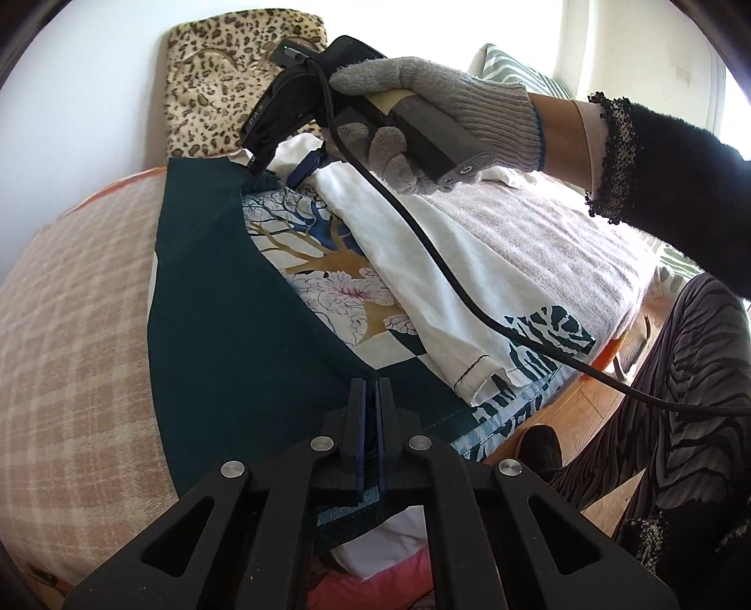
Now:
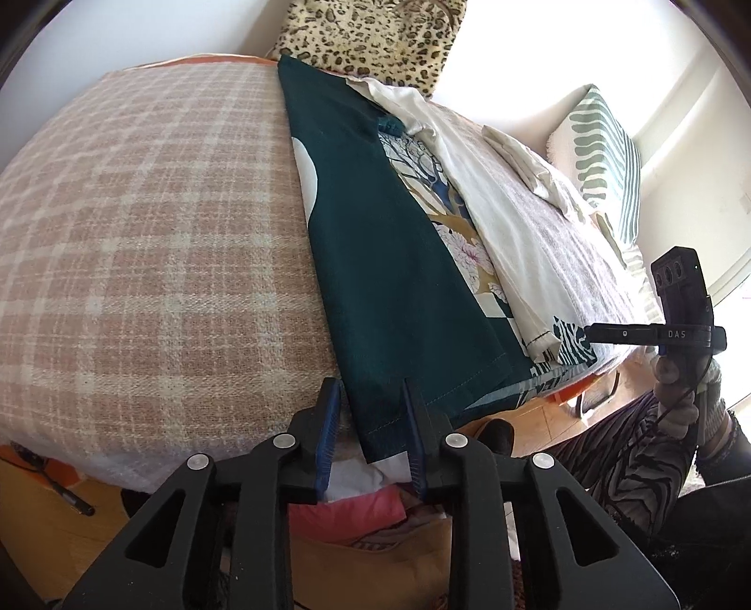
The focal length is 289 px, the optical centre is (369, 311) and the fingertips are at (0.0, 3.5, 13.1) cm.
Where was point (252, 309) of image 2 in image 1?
[114, 443]
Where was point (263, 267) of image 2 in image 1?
[120, 400]
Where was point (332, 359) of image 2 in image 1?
[172, 483]
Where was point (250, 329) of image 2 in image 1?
[113, 463]
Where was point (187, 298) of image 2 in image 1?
[75, 441]
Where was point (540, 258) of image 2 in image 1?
[472, 250]
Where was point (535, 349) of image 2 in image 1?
[464, 390]
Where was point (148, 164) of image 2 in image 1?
[54, 322]
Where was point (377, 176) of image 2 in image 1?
[228, 253]
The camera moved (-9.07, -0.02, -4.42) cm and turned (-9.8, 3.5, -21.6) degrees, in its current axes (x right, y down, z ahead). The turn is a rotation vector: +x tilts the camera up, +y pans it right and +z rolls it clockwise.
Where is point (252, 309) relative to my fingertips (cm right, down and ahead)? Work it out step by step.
In image 1: (114, 443)
Lens distortion: too large to triangulate
Depth by eye ≈ 13.2 cm
Right of the camera ≈ -5.7 cm
Down from the camera ≈ -0.1 cm
From the fingertips = (right, down, depth) - fingertips = (-5.7, -0.1, 13.2) - (0.0, 3.5, 13.1) = (-5.7, -3.6, 0.1) cm
Would closing now pinch that exact spot? no
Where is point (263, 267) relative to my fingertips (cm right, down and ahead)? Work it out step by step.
In image 1: (120, 400)
Lens distortion: too large to triangulate
Depth by eye ≈ 14.5 cm
Right of the camera ≈ -5.6 cm
Down from the camera ≈ -2.3 cm
From the fingertips = (right, down, depth) - fingertips = (-5.6, -2.3, 14.5) - (0.0, 3.5, 13.1) = (-5.6, -5.8, 1.4) cm
Would closing now pinch that exact spot? no
